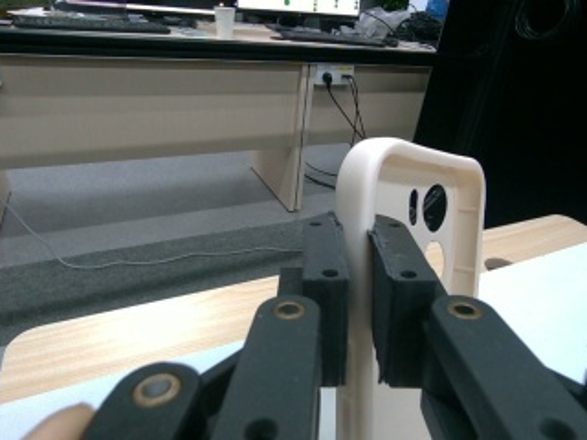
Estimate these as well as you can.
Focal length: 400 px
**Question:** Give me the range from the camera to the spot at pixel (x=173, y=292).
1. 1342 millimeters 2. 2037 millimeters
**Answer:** 1

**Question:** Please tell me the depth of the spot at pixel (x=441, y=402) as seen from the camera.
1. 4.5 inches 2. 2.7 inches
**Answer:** 2

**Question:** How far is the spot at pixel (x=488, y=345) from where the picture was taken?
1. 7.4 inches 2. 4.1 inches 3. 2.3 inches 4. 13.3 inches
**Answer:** 3

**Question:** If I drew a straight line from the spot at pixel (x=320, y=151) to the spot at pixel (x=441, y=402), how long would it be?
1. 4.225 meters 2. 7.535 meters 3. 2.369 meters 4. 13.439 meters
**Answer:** 3

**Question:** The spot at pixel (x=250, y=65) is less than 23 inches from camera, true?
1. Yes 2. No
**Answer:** 2

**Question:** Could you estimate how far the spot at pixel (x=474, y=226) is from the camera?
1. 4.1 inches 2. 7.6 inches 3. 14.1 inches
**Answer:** 2

